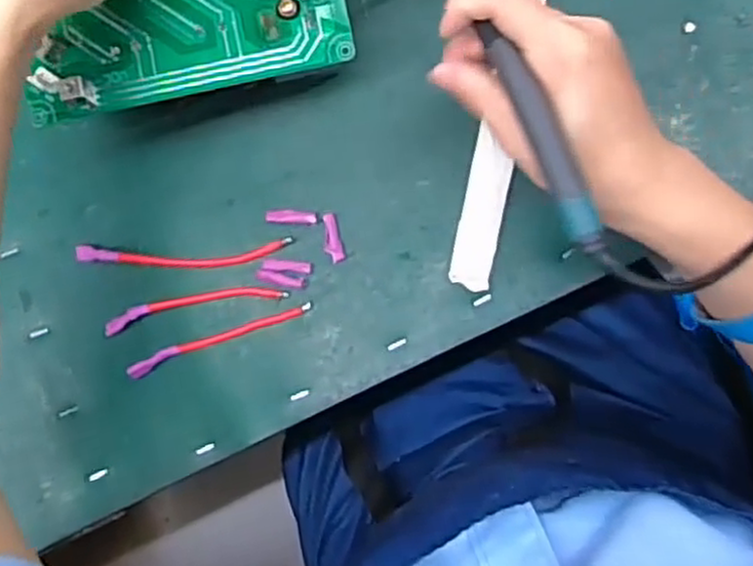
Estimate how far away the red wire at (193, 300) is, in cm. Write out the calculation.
Edges: (104, 331), (286, 291)
Physical size ≈ 9.8 cm
Apparent size = √((286 − 104)² + (331 − 291)²) = 186 px
Focal length ≈ 740 px
Distance from the camera = focal length × physical size / apparent size = 740 × 9.8 / 186 = 39.0 cm
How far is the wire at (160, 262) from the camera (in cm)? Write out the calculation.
Edges: (74, 252), (291, 244)
Physical size ≈ 11.4 cm
Apparent size = √((291 − 74)² + (252 − 244)²) = 217 px
Distance from the camera = focal length × physical size / apparent size = 740 × 11.4 / 217 = 38.9 cm
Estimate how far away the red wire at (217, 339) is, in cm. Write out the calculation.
Edges: (126, 374), (310, 302)
Physical size ≈ 10.3 cm
Apparent size = √((310 − 126)² + (374 − 302)²) = 198 px
Distance from the camera = focal length × physical size / apparent size = 740 × 10.3 / 198 = 38.5 cm
